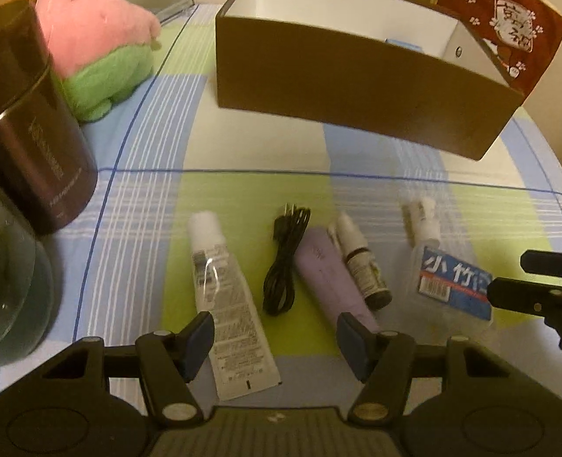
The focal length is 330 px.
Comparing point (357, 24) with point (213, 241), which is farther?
point (357, 24)

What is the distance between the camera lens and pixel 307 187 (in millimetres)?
312

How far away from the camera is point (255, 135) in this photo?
1.119ft

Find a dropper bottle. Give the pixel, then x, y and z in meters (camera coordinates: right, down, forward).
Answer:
(361,259), at (0.063, 0.024, 0.251)

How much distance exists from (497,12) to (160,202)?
58.1 centimetres

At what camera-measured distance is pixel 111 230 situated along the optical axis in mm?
264

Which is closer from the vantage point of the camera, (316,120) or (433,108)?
(433,108)

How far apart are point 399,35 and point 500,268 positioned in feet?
1.33

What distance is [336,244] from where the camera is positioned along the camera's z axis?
10.81 inches

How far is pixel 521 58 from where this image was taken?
39.5 cm

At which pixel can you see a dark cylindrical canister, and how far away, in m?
(22, 136), 0.170 m

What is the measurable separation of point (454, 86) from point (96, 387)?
0.37 metres

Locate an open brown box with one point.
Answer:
(350,84)

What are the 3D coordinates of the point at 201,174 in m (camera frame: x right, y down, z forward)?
(-0.076, -0.053, 0.307)

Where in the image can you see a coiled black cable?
(284, 263)

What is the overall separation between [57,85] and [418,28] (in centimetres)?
52.0

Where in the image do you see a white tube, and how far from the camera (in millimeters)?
[227,293], 229 millimeters

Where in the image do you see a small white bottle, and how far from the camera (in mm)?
[424,220], 279 mm

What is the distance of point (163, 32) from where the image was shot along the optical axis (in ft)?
1.50

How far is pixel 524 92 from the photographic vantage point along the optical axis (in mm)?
439

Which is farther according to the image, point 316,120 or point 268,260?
point 316,120

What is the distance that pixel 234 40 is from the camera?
279 mm

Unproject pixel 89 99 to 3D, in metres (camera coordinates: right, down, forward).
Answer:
(-0.206, -0.141, 0.288)
